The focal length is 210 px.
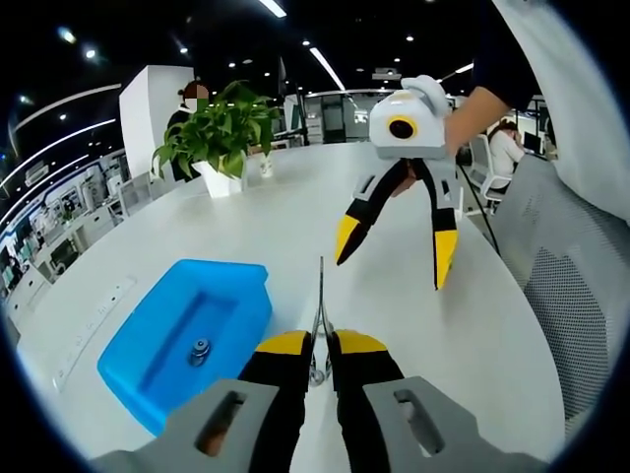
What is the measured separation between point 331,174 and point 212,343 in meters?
0.59

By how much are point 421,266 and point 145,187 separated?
8.587ft

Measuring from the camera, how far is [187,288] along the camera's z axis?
0.664ft

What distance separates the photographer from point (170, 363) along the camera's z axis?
13.5 centimetres

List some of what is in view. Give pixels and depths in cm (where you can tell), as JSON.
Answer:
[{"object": "mesh chair", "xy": [556, 266]}, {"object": "potted plant", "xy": [222, 138], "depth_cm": 45.0}]

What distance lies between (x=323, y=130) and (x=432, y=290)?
6045 mm

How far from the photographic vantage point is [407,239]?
285 millimetres

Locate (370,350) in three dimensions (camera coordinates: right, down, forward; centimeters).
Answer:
(2.3, 5.0, 8.1)

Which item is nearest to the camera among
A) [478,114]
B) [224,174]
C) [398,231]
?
[478,114]

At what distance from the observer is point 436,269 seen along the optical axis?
14.7cm

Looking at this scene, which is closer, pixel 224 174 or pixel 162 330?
pixel 162 330

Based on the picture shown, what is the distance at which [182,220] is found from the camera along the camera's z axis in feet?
1.53

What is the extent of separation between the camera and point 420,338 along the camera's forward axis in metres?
0.15

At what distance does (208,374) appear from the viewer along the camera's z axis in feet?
0.31

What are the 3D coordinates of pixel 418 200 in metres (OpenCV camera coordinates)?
(0.212, -0.079, 0.405)

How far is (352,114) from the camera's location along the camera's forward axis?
511.7 cm

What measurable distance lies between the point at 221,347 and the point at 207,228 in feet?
1.13

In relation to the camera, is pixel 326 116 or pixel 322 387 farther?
pixel 326 116
